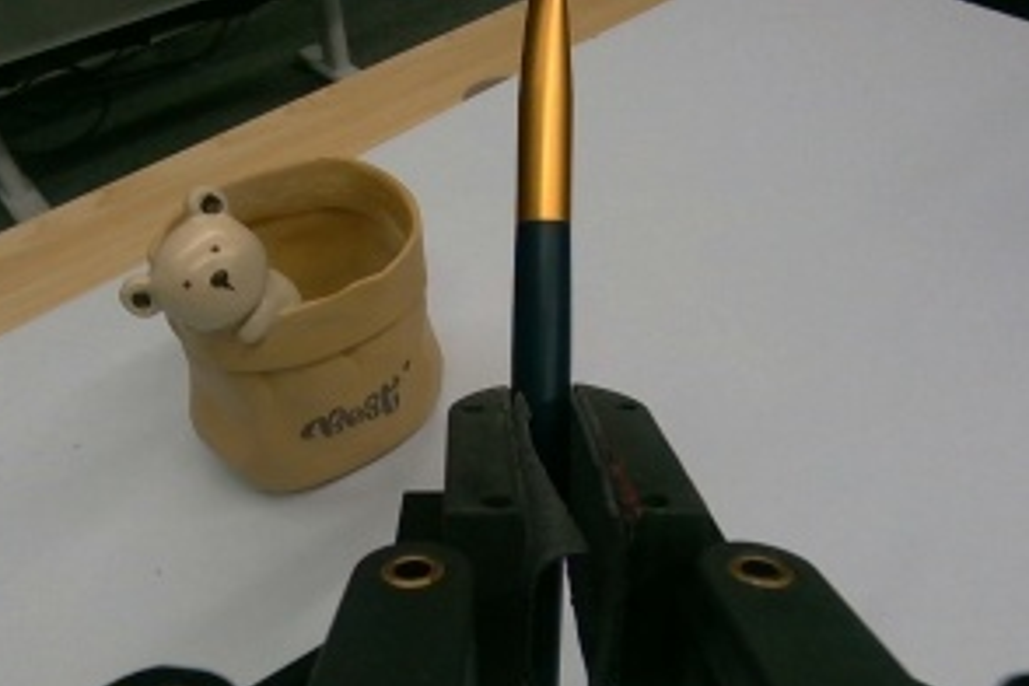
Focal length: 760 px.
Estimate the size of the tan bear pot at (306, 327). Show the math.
Actual span ≈ 9.8 cm
Opposite edges: (229, 186), (387, 454)
Span in pixels = √((387 - 229)² + (454 - 186)²) = 311 px
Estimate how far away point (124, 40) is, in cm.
184.8
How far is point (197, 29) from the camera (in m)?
1.96
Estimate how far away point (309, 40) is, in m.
1.90
